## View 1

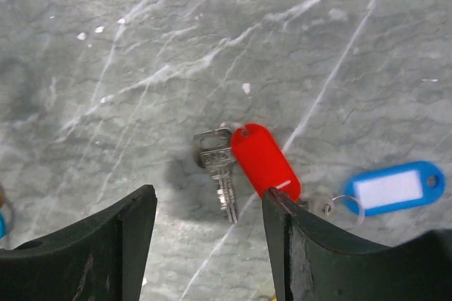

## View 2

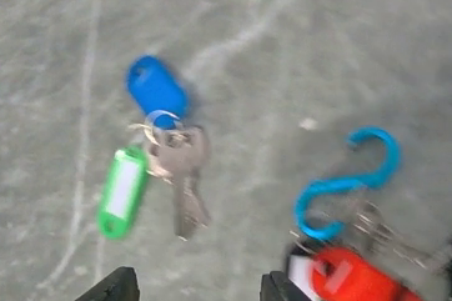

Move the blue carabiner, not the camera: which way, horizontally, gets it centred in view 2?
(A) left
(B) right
A
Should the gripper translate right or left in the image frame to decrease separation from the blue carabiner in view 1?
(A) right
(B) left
B
